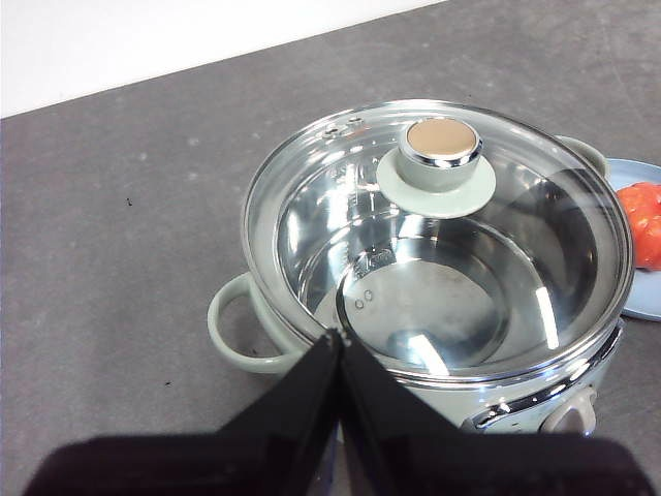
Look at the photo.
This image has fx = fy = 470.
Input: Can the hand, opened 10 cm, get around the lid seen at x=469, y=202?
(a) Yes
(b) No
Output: (b)
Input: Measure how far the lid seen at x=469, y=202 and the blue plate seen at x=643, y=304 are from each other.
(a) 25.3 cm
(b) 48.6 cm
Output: (a)
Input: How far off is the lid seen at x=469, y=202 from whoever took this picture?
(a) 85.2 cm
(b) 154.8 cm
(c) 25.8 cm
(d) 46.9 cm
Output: (c)
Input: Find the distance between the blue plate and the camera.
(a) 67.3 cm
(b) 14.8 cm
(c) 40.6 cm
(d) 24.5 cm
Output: (c)
